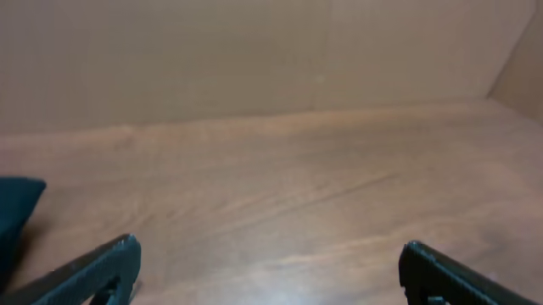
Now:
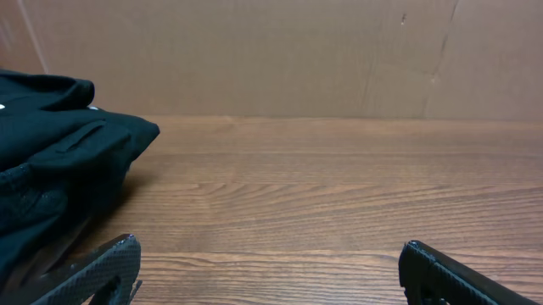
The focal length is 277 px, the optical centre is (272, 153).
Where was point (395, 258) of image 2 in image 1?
[281, 265]
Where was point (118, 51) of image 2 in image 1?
out of view
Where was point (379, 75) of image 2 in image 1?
[272, 77]
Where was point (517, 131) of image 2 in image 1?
[381, 118]
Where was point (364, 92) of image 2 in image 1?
[260, 92]
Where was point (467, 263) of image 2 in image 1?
[330, 257]
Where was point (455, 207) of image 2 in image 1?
[327, 207]
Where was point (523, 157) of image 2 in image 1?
[381, 145]
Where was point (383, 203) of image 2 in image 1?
[274, 213]
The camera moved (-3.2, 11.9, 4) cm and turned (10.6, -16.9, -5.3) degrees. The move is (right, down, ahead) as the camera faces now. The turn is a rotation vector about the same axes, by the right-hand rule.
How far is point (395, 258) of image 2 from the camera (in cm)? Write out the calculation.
Match in image 1: (281, 265)
Lens distortion: small
With the camera's turn undone = (281, 265) rotated by (-10.6, 16.9, 5.3) degrees = (357, 343)
Disparity in y = 343 - 258 = 85 px
Pixels from centre = 343 - 153 = 190 px
Depth = (focal length × move down - pixels from centre × move ahead) / disparity = (277 × 11.9 - 190 × 4) / 85 = (3296.3 - 760) / 85 = 2536.3 / 85 = 29.8 cm
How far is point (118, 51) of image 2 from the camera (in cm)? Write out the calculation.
Match in image 1: out of view, so can't triangulate
Depth ≈ 54.5 cm
